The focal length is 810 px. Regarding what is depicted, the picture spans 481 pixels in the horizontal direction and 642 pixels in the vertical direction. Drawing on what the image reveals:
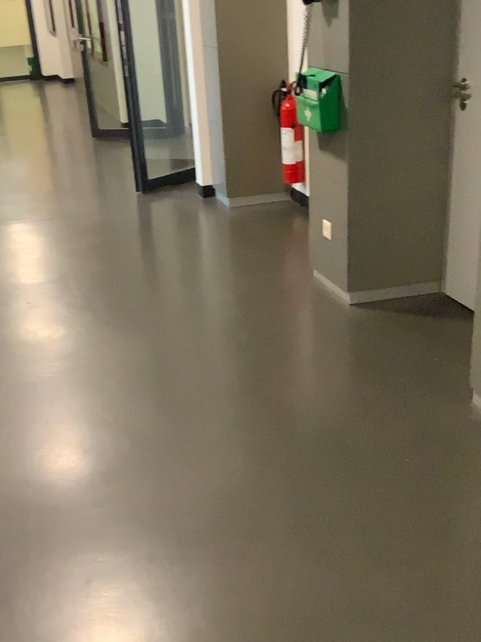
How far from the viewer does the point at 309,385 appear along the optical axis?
127 inches

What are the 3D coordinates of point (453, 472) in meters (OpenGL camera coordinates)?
(0.69, -0.49, -2.61)

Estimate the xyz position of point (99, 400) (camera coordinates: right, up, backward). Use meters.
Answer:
(-0.56, -0.32, -3.21)

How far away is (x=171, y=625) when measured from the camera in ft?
6.69

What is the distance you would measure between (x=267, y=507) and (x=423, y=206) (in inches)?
76.9

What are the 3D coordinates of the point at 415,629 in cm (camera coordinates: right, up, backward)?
(43, -76, -199)

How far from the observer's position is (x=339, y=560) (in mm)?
2244

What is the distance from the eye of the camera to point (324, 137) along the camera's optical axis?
381 cm

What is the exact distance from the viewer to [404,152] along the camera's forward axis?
12.4ft

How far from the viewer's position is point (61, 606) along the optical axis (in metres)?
2.12

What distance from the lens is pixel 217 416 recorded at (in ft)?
9.98

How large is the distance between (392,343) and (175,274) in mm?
1466

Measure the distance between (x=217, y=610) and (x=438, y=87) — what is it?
257 cm

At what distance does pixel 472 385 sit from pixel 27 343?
80.2 inches

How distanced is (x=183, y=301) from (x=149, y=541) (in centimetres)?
195

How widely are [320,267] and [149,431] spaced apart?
62.1 inches

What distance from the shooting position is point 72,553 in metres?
2.33

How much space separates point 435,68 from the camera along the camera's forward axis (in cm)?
364
